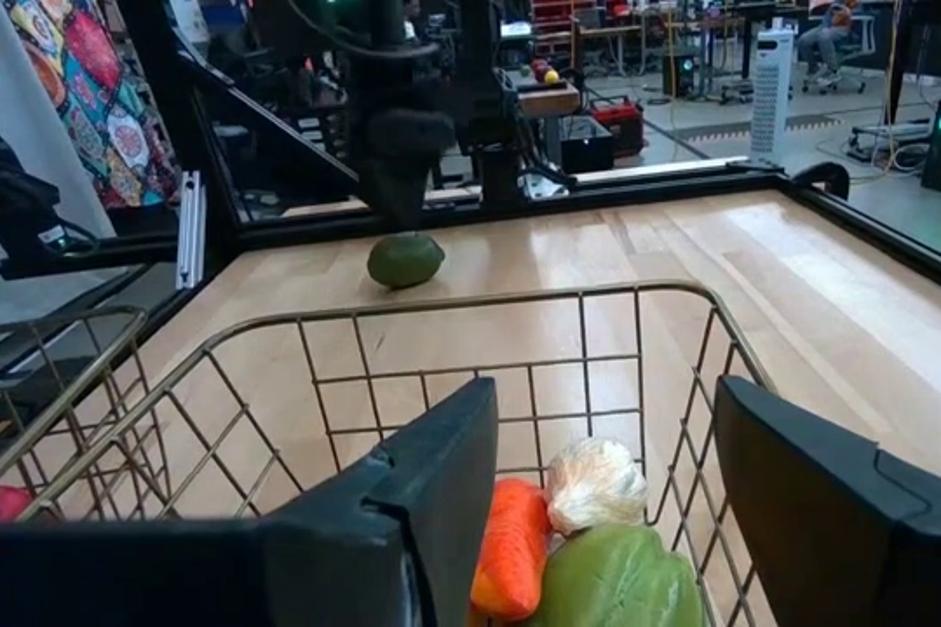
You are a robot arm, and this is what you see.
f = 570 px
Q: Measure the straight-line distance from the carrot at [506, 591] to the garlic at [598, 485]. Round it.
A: 6 centimeters
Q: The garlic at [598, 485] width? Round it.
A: 4 centimeters
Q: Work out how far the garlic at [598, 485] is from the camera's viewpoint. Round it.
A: 21 centimeters
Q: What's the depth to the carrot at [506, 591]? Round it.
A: 17 centimeters
